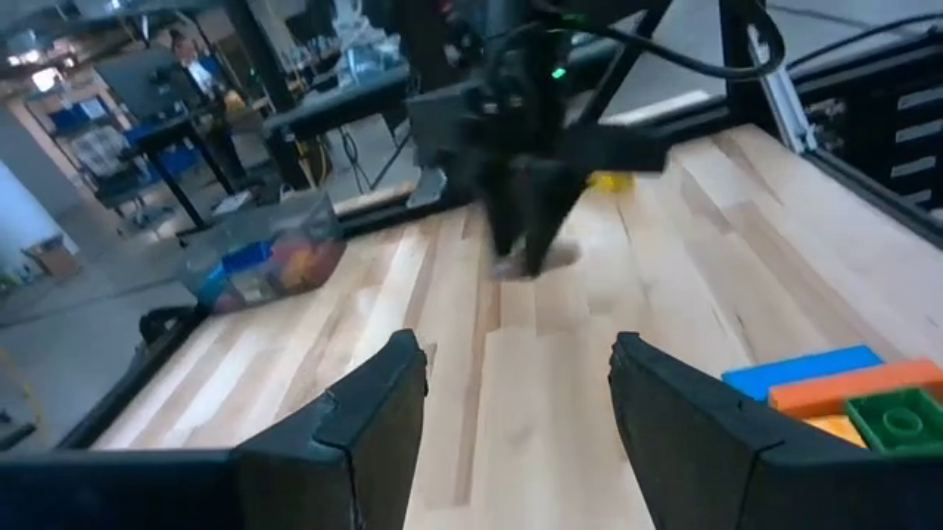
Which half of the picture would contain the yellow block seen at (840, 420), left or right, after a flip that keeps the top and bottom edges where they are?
Left
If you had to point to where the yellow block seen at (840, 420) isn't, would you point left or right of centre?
Left
